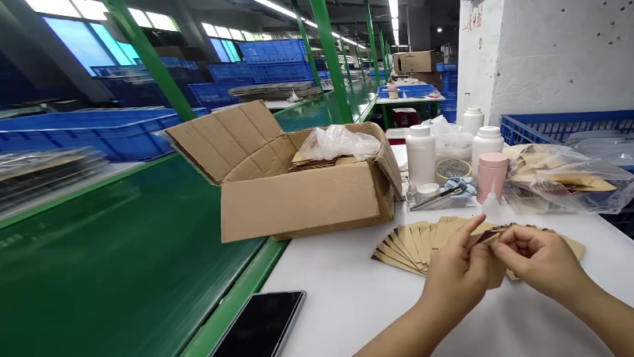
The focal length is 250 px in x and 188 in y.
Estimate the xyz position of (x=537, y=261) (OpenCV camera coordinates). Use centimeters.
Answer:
(20.1, 10.8, 18.5)

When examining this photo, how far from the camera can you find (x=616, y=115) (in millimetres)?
700

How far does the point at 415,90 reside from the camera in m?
2.162

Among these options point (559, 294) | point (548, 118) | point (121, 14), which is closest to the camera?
point (559, 294)

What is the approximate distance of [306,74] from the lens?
2.856 metres

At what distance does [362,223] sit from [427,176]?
220mm

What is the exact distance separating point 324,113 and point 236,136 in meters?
2.571

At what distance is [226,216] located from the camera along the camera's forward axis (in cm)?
42.3

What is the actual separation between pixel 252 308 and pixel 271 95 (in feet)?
8.321

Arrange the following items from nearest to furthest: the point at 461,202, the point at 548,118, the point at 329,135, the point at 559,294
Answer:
the point at 559,294 → the point at 461,202 → the point at 329,135 → the point at 548,118

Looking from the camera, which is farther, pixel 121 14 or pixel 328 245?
pixel 121 14

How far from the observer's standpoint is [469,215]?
43.2 centimetres

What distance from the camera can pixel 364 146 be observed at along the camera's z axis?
56.4 centimetres

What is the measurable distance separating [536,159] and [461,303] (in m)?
0.468

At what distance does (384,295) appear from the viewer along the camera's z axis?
334 mm

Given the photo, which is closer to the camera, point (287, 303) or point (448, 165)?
point (287, 303)

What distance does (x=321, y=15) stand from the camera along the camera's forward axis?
2.959ft

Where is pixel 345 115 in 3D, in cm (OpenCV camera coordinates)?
(11.8, -35.4, 111.9)

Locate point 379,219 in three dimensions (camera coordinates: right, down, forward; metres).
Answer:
(0.108, 0.099, 0.455)

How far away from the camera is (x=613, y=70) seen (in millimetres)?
622

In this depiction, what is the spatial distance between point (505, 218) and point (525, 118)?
781mm

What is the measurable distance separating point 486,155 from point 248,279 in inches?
19.15
